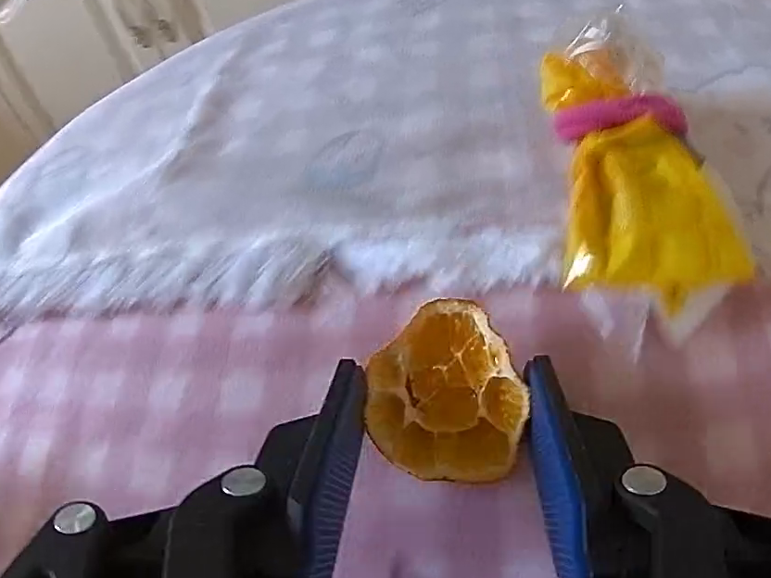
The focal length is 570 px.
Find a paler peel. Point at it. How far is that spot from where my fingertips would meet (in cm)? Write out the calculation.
Where the fingertips would meet: at (448, 390), depth ~ 12.9 cm
Paler peel: at (448, 418), depth ~ 11.4 cm
Forward = object depth - fingertip depth = 11.4 - 12.9 = -1.5 cm
Right of the fingertips ~ 0.0 cm
Down from the fingertips ~ 0.2 cm
Straight-line distance = sqrt(forward**2 + right**2 + down**2) = sqrt((-1.5)**2 + 0.0**2 + 0.2**2) = 1.5 cm
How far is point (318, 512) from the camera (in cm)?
7.6
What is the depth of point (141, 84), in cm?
25.6
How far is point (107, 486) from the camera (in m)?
0.123
